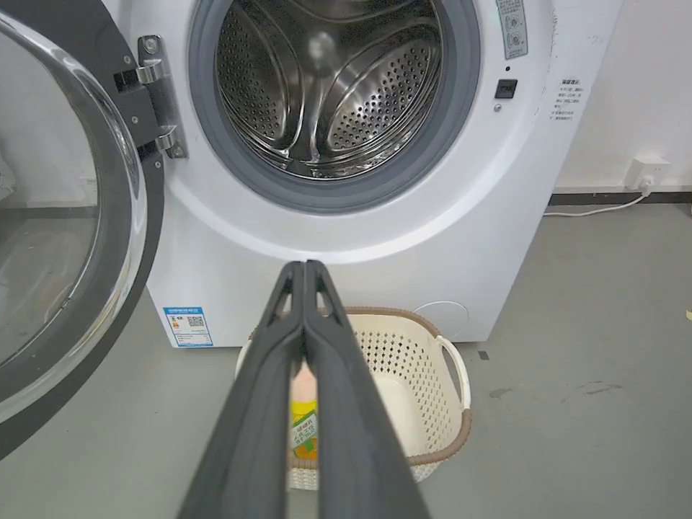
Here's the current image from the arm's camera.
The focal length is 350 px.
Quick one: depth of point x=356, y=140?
76.7 cm
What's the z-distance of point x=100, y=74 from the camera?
29.3 cm
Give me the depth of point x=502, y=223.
52.1 cm
